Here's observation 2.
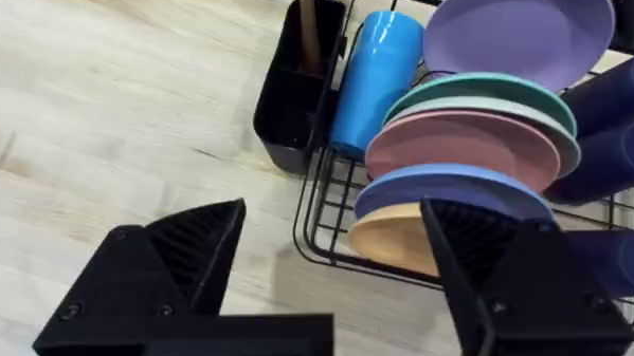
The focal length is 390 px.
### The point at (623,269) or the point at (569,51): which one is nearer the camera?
The point at (623,269).

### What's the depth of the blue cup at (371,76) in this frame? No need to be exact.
393 millimeters.

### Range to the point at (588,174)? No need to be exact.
386 millimeters.

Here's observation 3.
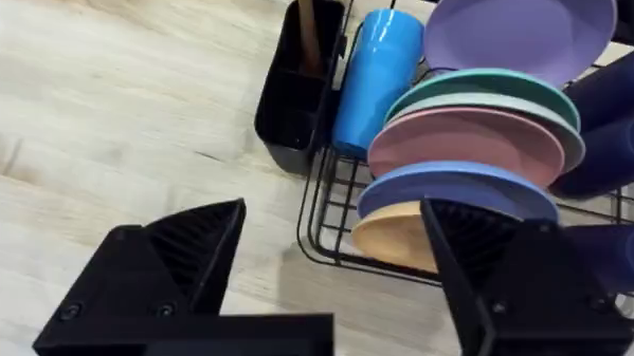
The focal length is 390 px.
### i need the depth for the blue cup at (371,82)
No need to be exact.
391 millimeters.

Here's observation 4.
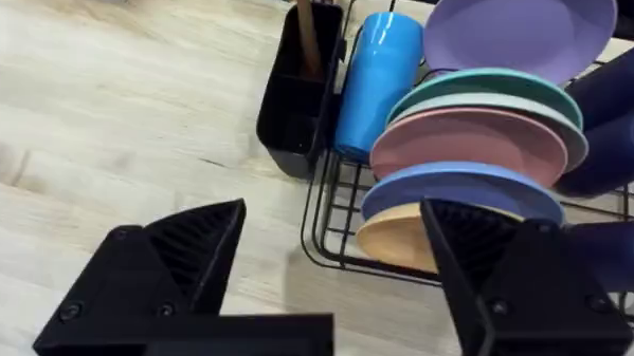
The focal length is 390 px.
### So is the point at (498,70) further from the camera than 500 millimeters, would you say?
No.

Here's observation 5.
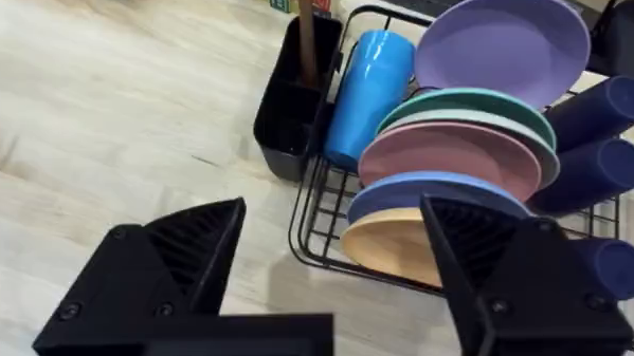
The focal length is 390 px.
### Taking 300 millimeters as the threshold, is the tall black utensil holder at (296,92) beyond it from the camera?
Yes.

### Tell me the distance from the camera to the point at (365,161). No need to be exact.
403 millimeters.

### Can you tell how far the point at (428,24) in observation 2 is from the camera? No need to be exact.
394 millimeters.

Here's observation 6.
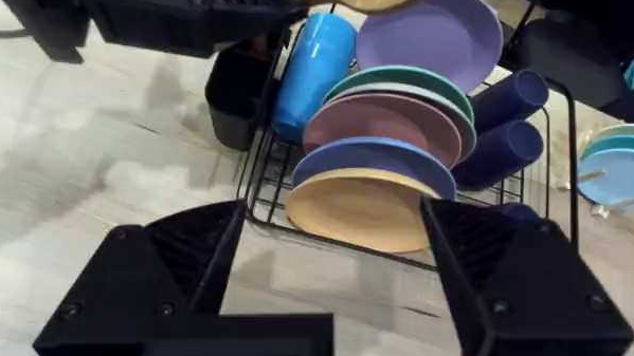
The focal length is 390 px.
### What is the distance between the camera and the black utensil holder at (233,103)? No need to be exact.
485 millimeters.

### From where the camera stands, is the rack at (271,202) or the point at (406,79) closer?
The point at (406,79).

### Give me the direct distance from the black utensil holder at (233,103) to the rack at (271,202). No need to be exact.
132 millimeters.

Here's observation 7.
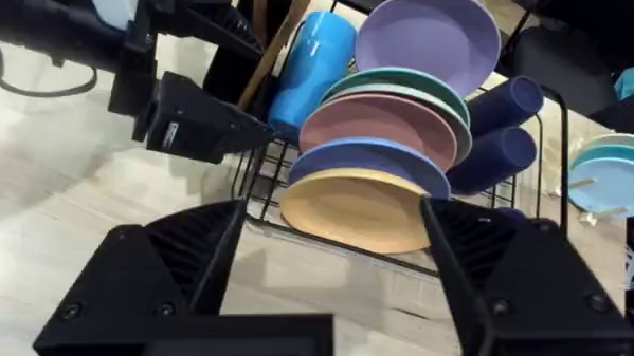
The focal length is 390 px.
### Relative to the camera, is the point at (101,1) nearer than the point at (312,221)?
Yes.

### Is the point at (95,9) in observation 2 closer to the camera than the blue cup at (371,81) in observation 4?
No.

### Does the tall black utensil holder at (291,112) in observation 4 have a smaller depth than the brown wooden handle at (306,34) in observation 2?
No.

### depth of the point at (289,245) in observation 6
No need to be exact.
470 millimeters.

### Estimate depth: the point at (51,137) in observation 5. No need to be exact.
470 millimeters.

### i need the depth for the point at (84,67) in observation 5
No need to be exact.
499 millimeters.

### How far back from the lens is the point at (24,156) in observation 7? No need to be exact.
424 millimeters.

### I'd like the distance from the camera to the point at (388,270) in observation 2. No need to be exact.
414 millimeters.

